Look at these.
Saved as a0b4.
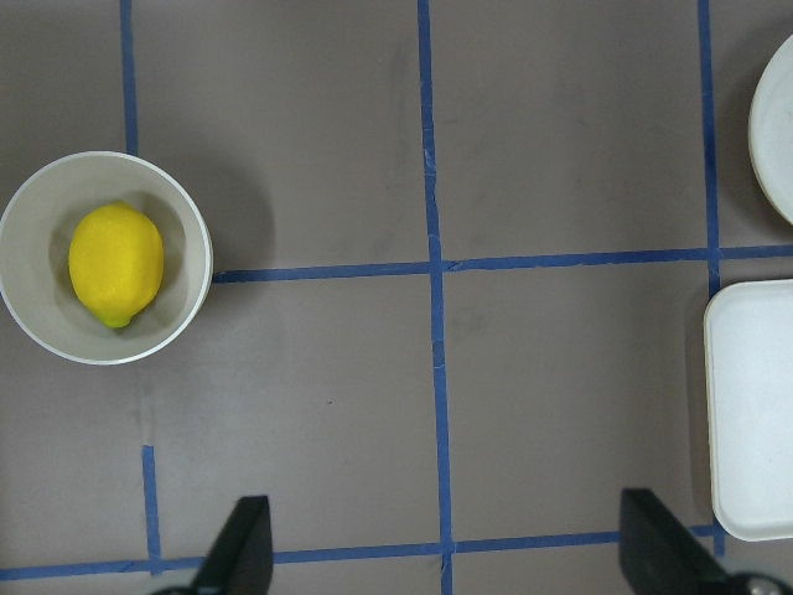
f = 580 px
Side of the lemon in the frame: left.
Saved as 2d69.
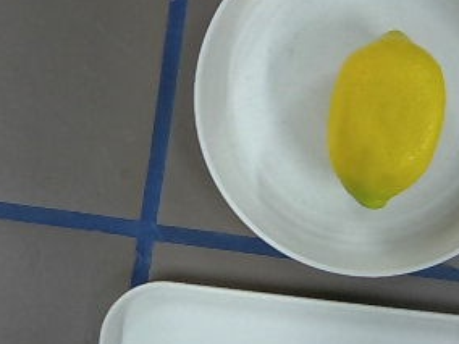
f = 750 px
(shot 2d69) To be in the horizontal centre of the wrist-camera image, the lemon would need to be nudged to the left.
